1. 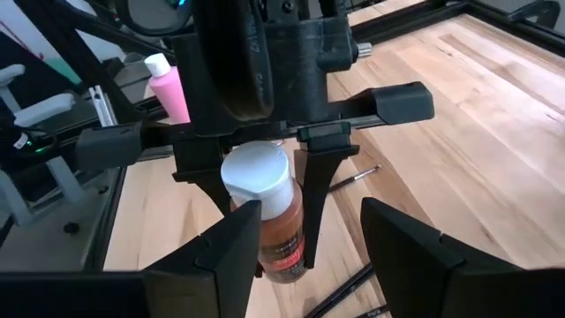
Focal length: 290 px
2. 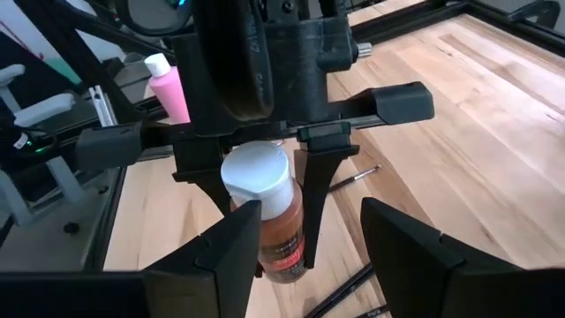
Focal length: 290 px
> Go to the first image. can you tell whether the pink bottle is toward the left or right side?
left
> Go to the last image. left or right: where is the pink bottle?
left
